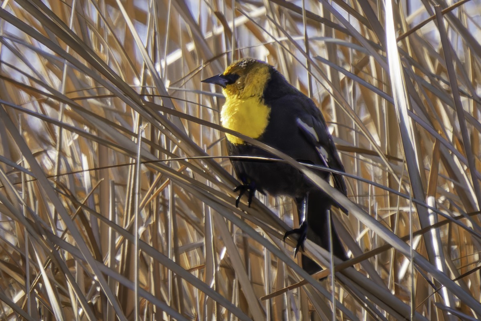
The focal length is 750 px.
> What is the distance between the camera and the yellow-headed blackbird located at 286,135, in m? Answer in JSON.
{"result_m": 0.711}
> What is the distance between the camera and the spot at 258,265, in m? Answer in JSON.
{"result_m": 0.755}
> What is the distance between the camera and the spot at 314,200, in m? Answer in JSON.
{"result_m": 0.772}
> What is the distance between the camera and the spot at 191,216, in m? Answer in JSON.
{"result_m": 0.782}
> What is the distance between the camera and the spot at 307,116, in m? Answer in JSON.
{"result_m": 0.728}
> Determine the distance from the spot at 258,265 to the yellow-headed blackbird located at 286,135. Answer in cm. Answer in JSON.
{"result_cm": 14.0}
